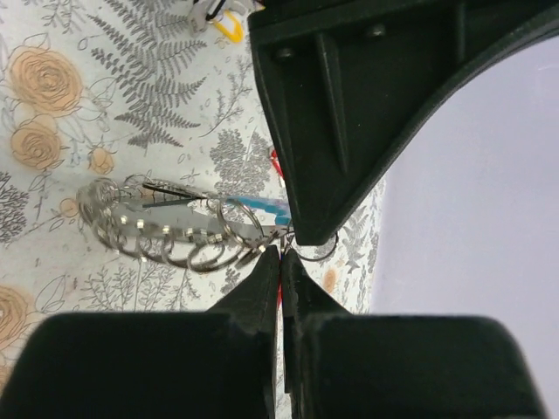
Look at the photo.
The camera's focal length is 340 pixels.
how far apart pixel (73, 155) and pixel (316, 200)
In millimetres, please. 182 mm
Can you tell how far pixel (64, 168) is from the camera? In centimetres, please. 22.1 cm
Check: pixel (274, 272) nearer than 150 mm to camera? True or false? True
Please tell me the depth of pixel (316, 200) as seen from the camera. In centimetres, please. 13.1 cm
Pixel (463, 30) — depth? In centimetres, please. 9.2 cm
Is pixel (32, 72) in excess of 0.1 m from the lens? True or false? True
